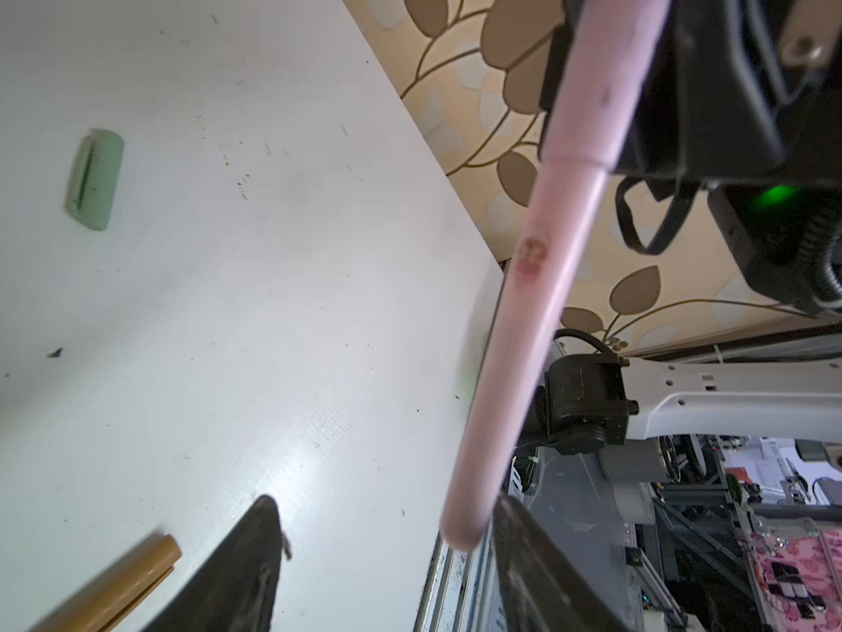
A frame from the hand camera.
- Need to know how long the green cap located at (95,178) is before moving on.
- roughly 5.8 cm
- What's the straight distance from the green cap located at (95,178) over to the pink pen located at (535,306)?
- roughly 24.3 cm
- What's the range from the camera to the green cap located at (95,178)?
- roughly 19.7 cm
